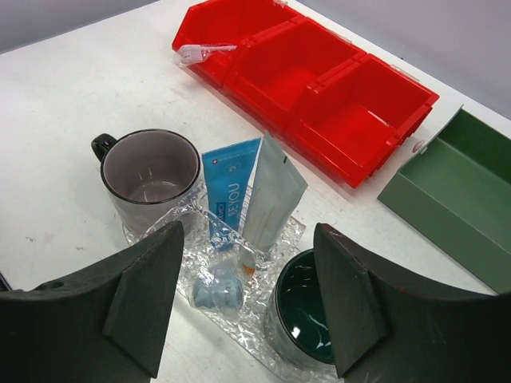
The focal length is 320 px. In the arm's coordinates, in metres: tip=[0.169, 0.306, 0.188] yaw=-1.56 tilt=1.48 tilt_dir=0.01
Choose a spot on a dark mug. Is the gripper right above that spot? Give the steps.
Dark mug: pixel (152, 165)
Spot straight below the gripper: (231, 321)
Error right in the picture ≈ -0.095 m
Error up in the picture ≈ 0.150 m
Picture right, in the arm's axes = (cos(yaw), sin(yaw)) = (cos(-1.56), sin(-1.56)) = (0.011, -1.000)
Picture up, in the arm's axes = (-sin(yaw), cos(yaw)) = (1.000, 0.011)
Move = error right × picture right + error up × picture up = -0.095 × (0.011, -1.000) + 0.150 × (1.000, 0.011) = (0.149, 0.097) m
Goal = tip + move = (0.169, 0.306) + (0.149, 0.097) = (0.318, 0.403) m
Distance to move = √(0.149² + 0.097²) = 0.178 m
Lined up (within 0.02 m)? 0.178 ≥ 0.02, so no
